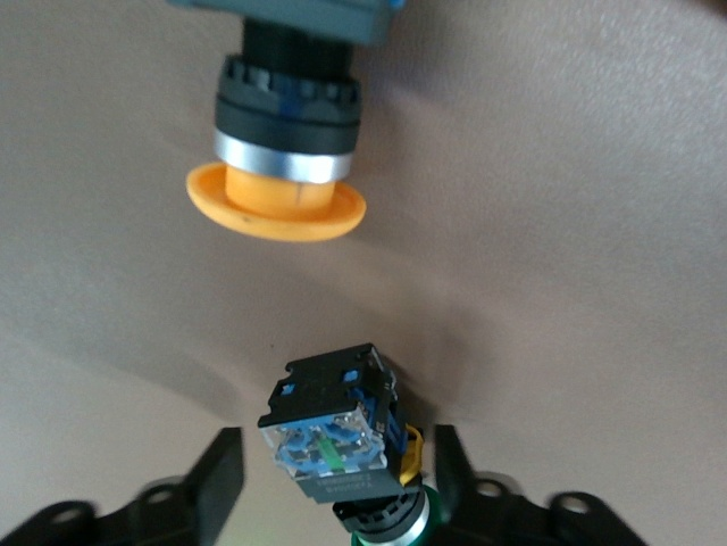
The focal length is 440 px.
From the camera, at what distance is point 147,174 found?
0.120 m

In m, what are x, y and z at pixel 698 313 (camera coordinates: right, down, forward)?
(0.091, 0.010, 0.120)

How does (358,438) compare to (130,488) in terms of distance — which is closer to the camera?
(358,438)

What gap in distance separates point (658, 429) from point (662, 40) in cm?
11.9

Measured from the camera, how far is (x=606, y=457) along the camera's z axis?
0.155 meters

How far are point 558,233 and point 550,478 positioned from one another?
10.2 cm

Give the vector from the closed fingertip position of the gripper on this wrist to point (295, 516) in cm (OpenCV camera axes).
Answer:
(-2.3, 4.8, 3.8)

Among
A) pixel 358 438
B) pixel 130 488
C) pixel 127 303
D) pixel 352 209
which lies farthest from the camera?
pixel 130 488

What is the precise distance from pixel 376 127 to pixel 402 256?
0.036 meters

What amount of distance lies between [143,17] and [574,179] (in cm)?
10.8

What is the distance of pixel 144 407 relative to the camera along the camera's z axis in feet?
0.570

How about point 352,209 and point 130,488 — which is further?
point 130,488

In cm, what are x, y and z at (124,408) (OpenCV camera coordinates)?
(-9.8, 5.3, 17.6)

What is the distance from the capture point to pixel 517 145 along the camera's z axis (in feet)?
0.340

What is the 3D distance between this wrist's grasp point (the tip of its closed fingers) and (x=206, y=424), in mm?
55

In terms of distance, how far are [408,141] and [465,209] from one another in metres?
0.023

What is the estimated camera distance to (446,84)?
99 millimetres

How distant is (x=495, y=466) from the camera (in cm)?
16.5

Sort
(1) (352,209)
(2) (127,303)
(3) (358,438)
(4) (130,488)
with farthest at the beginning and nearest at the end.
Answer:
(4) (130,488)
(2) (127,303)
(3) (358,438)
(1) (352,209)

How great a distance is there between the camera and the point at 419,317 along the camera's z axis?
134 mm

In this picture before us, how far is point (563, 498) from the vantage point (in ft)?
0.344

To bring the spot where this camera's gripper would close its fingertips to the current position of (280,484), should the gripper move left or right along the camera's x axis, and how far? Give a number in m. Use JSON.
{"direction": "left", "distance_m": 0.027}

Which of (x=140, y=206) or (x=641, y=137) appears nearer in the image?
(x=641, y=137)

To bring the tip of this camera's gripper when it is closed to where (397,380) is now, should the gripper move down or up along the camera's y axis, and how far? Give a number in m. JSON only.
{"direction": "up", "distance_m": 0.028}

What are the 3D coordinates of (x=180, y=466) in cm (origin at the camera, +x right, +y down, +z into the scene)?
(-8.3, 8.3, 19.3)

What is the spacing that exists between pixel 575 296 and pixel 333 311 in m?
0.070

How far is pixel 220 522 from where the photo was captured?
0.135 metres
